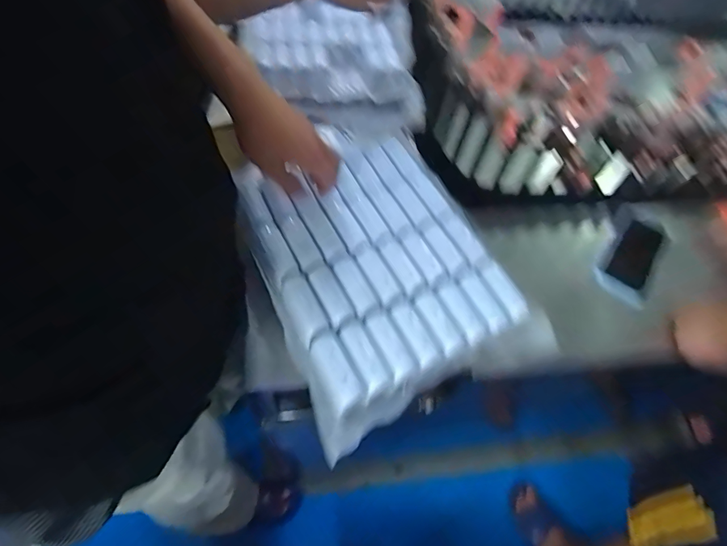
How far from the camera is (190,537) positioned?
3.557ft

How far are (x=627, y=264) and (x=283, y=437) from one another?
1018 millimetres

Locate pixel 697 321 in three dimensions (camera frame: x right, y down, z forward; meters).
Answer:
(0.433, 0.063, 0.540)

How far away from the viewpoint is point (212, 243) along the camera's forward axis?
0.571 meters

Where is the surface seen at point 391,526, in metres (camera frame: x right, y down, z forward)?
(0.085, 0.765, 1.260)

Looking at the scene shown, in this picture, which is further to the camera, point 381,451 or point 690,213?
point 381,451

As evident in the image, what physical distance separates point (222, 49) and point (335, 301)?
10.82 inches

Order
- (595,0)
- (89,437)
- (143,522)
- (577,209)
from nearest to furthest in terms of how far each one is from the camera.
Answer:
(89,437) < (577,209) < (143,522) < (595,0)

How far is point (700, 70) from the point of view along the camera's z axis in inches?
39.85

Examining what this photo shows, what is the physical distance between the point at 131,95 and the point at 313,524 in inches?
48.10

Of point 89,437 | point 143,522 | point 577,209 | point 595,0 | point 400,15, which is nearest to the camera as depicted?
point 89,437

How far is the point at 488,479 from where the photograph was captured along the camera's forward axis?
1309 millimetres

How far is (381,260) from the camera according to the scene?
511 millimetres

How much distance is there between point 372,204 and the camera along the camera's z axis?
56.4 cm

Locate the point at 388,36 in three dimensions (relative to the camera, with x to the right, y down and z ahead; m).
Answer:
(0.047, -0.452, 0.797)

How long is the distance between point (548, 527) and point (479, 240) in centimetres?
106.1

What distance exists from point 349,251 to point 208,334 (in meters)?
0.220

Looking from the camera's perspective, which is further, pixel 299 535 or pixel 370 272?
pixel 299 535

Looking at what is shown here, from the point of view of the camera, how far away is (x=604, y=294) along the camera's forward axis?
0.641 metres

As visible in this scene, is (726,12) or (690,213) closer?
(690,213)

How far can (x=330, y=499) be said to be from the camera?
129.4 cm

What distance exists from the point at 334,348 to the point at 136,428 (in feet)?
0.795

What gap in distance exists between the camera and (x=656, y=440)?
123.9cm
